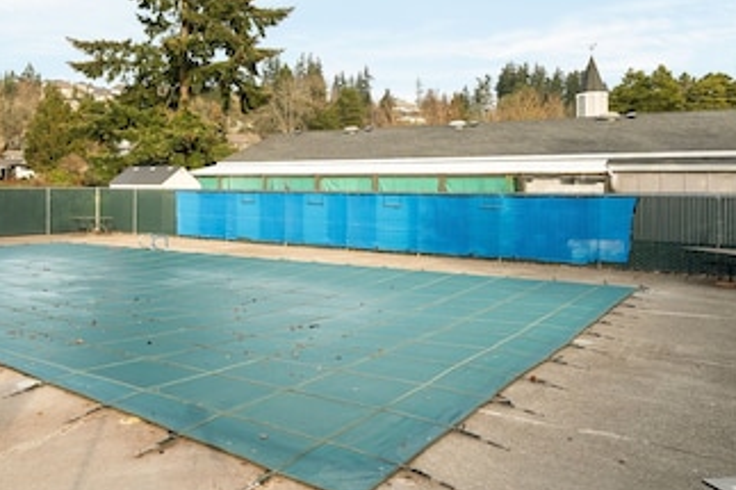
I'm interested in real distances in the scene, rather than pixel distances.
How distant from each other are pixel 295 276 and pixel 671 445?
413 inches

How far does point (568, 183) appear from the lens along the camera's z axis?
2611 cm

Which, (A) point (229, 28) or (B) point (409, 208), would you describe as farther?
(A) point (229, 28)

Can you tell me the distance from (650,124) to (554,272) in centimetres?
1336

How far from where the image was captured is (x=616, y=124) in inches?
1168

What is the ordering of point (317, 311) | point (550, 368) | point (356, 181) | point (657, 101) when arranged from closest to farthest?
1. point (550, 368)
2. point (317, 311)
3. point (356, 181)
4. point (657, 101)

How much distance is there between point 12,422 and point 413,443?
3427 millimetres

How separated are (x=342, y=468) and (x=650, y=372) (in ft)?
15.8

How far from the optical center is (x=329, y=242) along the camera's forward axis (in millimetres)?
22947

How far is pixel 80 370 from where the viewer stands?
23.6 feet

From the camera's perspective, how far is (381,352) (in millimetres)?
8781

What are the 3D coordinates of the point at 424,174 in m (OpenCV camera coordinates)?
(2.18, -3.02, 28.82)

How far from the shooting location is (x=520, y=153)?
27.7m

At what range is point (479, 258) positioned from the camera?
811 inches

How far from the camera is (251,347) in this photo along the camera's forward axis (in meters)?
8.71

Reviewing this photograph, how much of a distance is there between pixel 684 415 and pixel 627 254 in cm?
1249

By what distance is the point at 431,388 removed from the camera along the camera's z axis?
7.31 meters

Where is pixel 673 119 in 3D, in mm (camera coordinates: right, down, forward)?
(11595, -5073, 28845)

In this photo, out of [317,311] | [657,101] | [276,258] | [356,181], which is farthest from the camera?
[657,101]

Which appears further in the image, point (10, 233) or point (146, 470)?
point (10, 233)

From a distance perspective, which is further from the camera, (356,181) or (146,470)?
(356,181)

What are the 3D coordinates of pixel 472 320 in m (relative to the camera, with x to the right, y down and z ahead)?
(1.53, 1.12, 11.20)

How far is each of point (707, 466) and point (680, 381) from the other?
8.46ft
